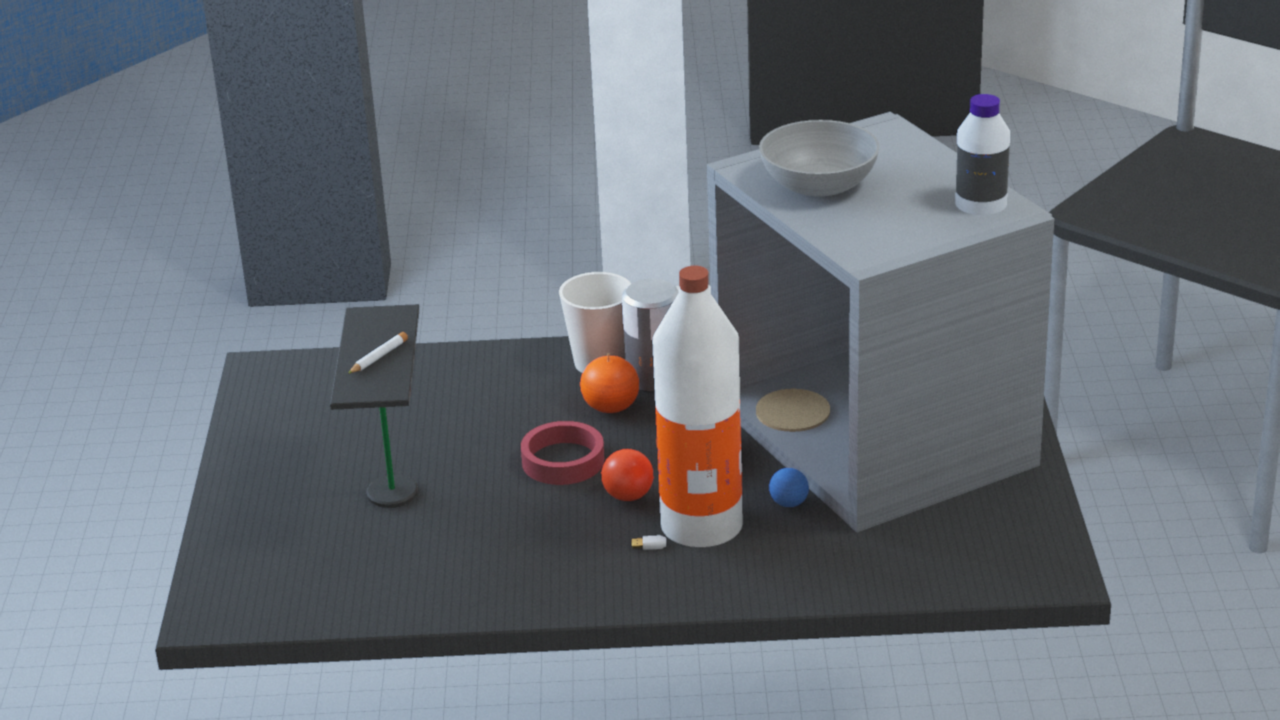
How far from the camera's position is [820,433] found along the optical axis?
8.653ft

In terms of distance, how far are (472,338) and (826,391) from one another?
5.297 feet

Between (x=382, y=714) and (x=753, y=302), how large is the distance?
1020 mm

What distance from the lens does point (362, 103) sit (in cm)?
415.4

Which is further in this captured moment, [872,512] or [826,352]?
[826,352]

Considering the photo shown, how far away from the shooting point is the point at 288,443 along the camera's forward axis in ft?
8.843

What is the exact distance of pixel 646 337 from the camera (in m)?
2.713

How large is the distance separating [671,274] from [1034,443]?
170.8 centimetres

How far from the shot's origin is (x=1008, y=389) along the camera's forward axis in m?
2.515

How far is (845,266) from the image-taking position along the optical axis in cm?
236.5

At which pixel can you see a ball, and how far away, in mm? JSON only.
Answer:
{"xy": [789, 487], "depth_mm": 2519}

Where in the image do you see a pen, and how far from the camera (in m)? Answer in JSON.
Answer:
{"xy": [379, 352], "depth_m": 2.485}

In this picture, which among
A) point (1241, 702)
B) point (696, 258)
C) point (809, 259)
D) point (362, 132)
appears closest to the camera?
point (809, 259)

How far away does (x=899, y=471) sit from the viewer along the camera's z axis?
8.172ft

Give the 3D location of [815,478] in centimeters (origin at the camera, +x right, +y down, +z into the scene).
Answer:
(19.3, 13.0, 256.2)

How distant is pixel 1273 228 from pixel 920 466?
1248 millimetres

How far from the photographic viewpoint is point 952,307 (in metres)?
2.419

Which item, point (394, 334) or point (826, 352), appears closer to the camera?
point (394, 334)

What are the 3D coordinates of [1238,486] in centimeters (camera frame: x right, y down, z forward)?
(96.0, 20.3, 374.6)
